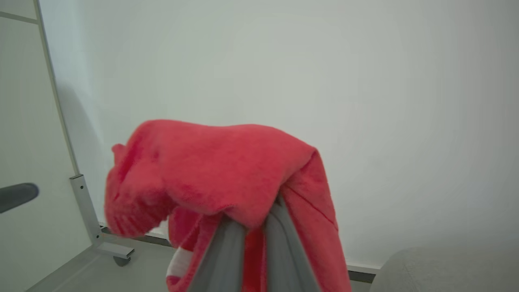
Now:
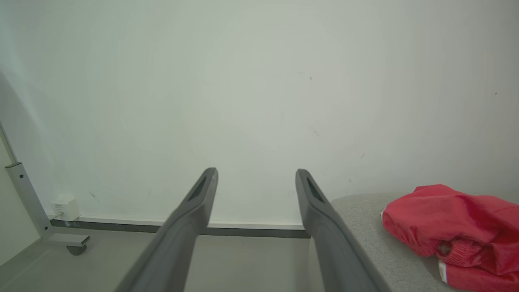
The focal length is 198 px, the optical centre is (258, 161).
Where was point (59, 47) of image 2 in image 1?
[125, 72]
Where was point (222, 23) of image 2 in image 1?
[279, 47]
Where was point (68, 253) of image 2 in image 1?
[114, 263]
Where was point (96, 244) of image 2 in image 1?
[138, 257]
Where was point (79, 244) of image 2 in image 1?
[125, 256]
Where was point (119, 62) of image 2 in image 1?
[176, 86]
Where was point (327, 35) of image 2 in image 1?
[395, 56]
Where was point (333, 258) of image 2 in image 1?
on the gripper
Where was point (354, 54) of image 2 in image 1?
[426, 77]
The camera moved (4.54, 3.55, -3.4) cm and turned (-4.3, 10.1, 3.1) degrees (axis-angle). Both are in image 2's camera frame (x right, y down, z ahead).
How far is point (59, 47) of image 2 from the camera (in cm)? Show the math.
Same point in image 1: (125, 72)
Lens distortion: too large to triangulate
Depth ≈ 61.4 cm
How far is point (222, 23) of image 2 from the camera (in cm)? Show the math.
Same point in image 1: (279, 47)
Lens distortion: small
Corrected for the turn = (279, 47) rotated by (4.3, -10.1, -3.1) degrees = (237, 26)
Parallax in x = 237 - 222 = 15 px
Pixels from centre = 237 - 258 = -21 px
Depth = (focal length × move right - pixels from centre × move ahead) / parallax = (198 × 4.54 - (-21) × (-3.4)) / 15 = (898.92 - 71.4) / 15 = 827.52 / 15 = 55.2 cm
